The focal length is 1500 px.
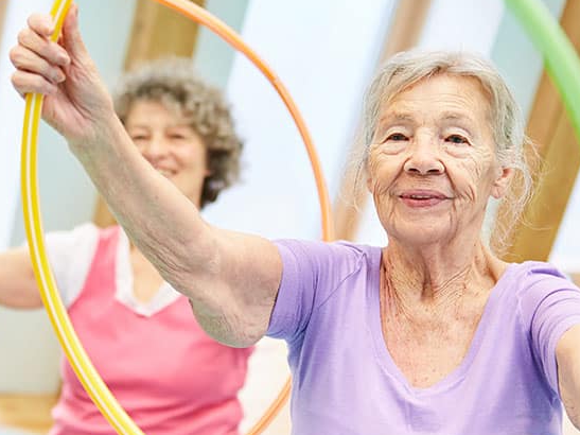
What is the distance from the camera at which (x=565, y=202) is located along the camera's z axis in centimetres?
500

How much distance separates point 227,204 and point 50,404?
3.37ft

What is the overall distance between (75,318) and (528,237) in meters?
2.21

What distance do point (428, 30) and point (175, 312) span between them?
2.10m

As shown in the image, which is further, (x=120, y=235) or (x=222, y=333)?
(x=120, y=235)

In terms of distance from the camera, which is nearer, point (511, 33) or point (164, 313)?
point (164, 313)

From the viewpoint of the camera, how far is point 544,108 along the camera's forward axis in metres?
4.68

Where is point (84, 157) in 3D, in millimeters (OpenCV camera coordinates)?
(-298, -87, 2160)

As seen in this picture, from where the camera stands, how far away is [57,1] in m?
2.18

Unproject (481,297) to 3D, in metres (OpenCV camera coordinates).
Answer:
(0.29, 0.12, 2.27)

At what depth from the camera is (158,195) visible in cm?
215

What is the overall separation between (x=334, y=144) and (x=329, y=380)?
327 cm

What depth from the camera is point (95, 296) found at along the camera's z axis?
3249 mm

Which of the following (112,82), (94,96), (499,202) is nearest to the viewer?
(94,96)

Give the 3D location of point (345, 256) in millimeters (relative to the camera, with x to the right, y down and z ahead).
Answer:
(84, 59, 2278)

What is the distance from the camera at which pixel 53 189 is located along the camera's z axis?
4.55m

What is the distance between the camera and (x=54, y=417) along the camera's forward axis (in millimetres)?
3239

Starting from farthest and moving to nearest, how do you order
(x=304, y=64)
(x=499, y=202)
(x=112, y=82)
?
1. (x=304, y=64)
2. (x=112, y=82)
3. (x=499, y=202)

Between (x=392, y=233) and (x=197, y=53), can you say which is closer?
(x=392, y=233)

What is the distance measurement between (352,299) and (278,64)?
3065 millimetres

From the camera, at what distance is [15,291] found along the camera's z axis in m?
3.26

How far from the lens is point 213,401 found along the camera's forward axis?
3211 mm

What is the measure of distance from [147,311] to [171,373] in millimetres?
162
